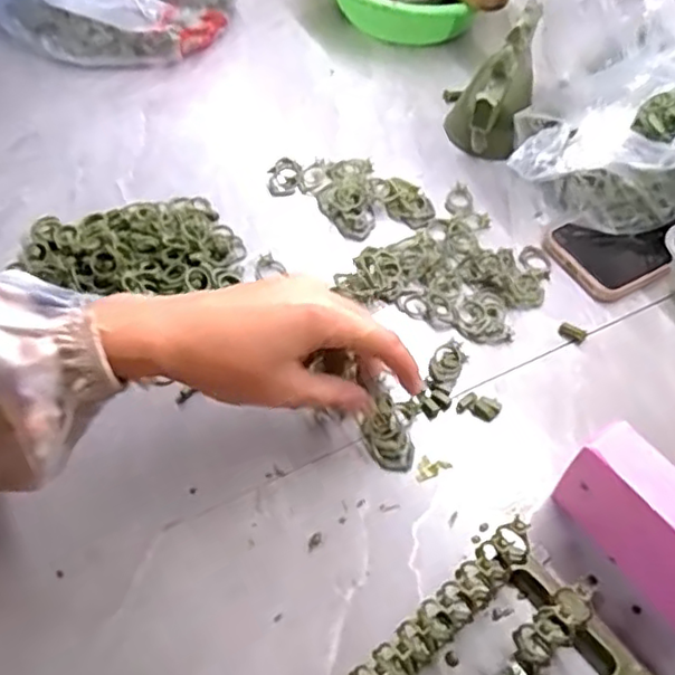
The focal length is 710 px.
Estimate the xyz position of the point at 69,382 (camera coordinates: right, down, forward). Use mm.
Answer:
(-125, 21, 336)

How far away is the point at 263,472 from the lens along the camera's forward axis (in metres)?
0.440

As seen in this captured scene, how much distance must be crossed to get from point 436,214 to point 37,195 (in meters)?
0.319

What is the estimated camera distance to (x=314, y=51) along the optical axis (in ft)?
2.344

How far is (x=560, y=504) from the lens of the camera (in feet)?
1.412

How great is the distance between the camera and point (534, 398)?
484 mm

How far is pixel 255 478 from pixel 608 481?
207 millimetres

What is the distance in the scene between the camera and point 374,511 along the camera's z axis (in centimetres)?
42.8

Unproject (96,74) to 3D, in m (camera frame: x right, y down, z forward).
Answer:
(-0.223, -0.245, 0.665)

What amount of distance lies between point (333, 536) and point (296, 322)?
0.447ft

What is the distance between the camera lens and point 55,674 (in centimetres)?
36.8

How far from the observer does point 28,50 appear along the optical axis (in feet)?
2.182

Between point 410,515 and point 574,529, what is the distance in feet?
0.328

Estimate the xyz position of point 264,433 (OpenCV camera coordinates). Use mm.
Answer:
(-46, 61, 454)

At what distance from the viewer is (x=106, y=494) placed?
423mm

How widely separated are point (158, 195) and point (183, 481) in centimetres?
24.6

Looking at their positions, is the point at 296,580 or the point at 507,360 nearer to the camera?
the point at 296,580

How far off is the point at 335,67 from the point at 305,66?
0.030m

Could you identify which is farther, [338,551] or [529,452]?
[529,452]

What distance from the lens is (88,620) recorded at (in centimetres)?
38.4

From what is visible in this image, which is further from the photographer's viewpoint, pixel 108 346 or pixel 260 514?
pixel 260 514

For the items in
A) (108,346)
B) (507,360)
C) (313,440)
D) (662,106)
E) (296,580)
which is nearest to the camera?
(108,346)

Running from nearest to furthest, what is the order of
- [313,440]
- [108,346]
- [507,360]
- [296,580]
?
[108,346], [296,580], [313,440], [507,360]
